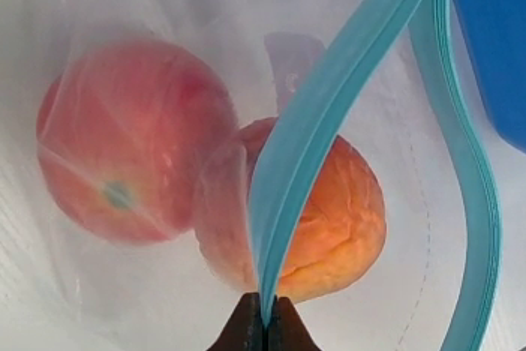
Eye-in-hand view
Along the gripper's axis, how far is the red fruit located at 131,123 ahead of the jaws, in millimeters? 82 mm
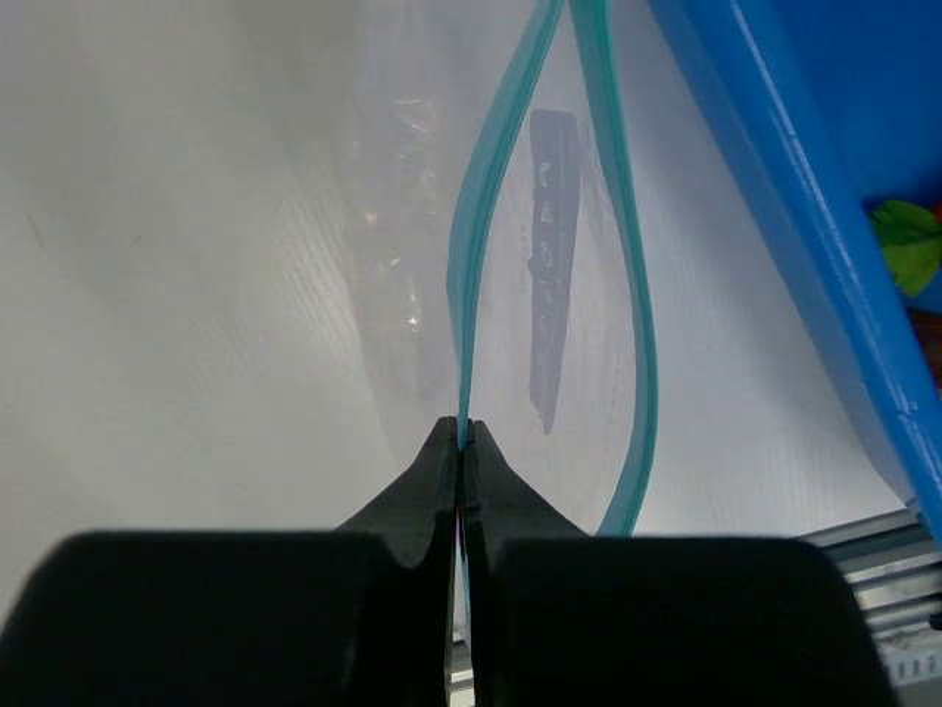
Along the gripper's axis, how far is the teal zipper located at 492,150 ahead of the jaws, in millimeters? 165 mm
